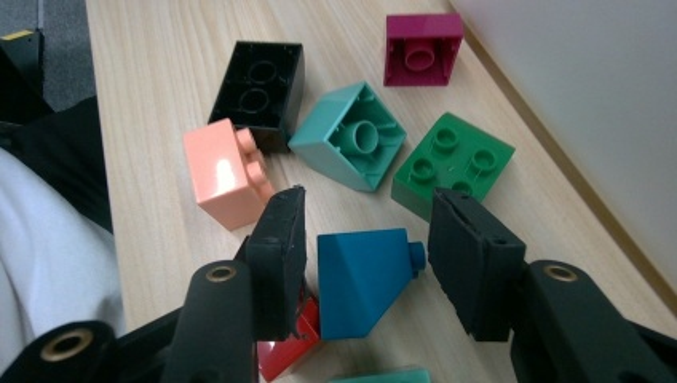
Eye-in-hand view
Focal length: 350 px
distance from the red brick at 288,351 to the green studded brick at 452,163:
3.4 inches
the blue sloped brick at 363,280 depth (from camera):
4.1 inches
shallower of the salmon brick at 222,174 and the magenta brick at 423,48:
the salmon brick
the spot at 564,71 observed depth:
4.9 inches
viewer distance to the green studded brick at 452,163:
5.2 inches
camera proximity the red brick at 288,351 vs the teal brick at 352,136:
the red brick
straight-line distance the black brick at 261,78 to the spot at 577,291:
5.7 inches
